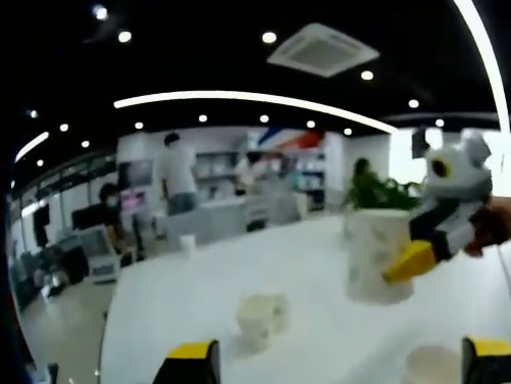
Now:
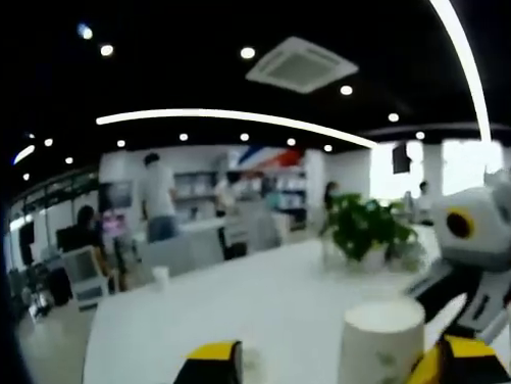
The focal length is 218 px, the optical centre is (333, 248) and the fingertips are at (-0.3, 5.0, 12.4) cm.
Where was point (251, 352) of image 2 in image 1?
[277, 299]
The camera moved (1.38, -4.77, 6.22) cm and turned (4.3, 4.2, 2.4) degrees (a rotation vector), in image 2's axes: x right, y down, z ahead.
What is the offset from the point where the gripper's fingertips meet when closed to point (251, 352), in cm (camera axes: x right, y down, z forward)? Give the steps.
Match in image 1: (277, 299)
Lens distortion: too large to triangulate
Depth ≈ 31.4 cm
Right of the camera ≈ -13.8 cm
Down from the camera ≈ 17.3 cm
Offset = (right, down, depth) − fingertips = (-13.8, 17.3, 31.4) − (-0.3, 5.0, 12.4) = (-13.5, 12.3, 19.0) cm
Between the fingers? no
